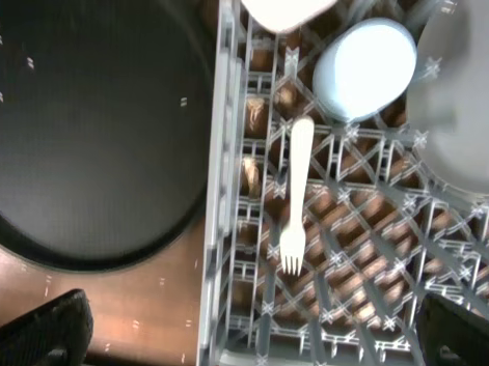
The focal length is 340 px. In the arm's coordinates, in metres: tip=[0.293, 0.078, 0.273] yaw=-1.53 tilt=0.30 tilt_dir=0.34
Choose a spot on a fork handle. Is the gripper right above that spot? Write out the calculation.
Fork handle: at (304, 124)
Spot straight below the gripper: (274, 184)
Gap right in the picture: about 0.029 m
Gap up in the picture: about 0.061 m
Picture right, in the arm's axes = (cos(yaw), sin(yaw)) = (cos(-1.53), sin(-1.53)) = (0.041, -0.999)
Picture up, in the arm's axes = (-sin(yaw), cos(yaw)) = (0.999, 0.041)
Move = gap right * picture right + gap up * picture up = 0.029 * (0.041, -0.999) + 0.061 * (0.999, 0.041) = (0.062, -0.026) m
New position = tip + move = (0.293, 0.078) + (0.062, -0.026) = (0.355, 0.052) m
Length of the move = sqrt(0.062^2 + (-0.026)^2) = 0.067 m
Lined up (within 0.02 m)? 0.067 >= 0.02, so no
